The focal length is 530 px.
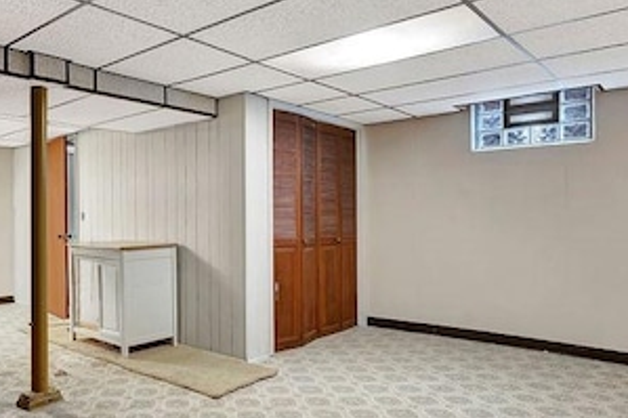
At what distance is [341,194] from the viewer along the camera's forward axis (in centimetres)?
670

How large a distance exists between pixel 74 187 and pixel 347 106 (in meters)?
3.78

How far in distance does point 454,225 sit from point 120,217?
3.85m

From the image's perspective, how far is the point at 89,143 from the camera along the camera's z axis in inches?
251

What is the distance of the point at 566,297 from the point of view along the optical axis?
5875mm

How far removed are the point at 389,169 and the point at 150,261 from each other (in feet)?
10.7

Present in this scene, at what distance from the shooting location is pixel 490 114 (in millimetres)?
6242

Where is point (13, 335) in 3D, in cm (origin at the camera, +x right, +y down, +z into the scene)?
(-349, 147, 548)

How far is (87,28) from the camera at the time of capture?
3008 millimetres

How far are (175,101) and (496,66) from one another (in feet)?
8.63

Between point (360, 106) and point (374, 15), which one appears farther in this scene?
point (360, 106)

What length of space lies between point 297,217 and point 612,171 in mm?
2908

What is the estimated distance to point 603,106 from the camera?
5.71m

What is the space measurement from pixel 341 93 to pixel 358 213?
2219 mm

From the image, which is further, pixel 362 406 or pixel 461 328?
pixel 461 328

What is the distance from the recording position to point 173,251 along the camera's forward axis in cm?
538

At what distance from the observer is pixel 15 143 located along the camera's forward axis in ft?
22.4

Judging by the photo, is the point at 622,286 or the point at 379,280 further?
the point at 379,280

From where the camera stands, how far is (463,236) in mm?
6409

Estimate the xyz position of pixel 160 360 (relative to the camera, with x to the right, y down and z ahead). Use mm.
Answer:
(-1466, 1424, 4741)

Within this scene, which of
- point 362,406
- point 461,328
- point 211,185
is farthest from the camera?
point 461,328

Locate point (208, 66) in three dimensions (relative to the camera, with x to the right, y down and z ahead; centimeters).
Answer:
(-84, -110, 399)

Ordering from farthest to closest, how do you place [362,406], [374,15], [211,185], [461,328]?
[461,328] > [211,185] > [362,406] > [374,15]
